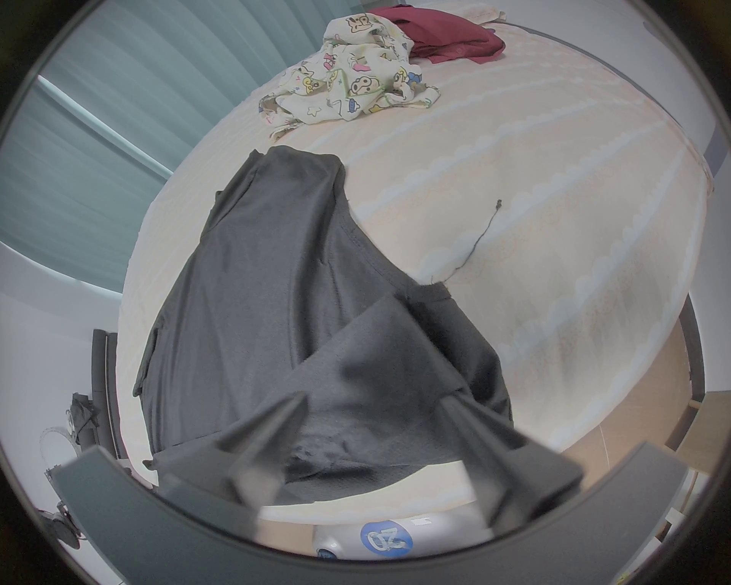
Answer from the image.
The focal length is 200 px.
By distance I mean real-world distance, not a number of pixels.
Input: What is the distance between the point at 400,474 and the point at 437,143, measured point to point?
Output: Around 28.2 centimeters.
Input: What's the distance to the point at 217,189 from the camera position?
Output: Around 30.8 centimeters.
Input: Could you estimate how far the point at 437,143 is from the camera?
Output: Around 16.2 centimeters.
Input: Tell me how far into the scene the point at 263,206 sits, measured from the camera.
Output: Around 20.5 centimeters.
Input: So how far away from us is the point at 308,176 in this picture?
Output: Around 17.7 centimeters.
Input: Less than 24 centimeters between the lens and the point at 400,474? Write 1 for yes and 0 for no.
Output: 1
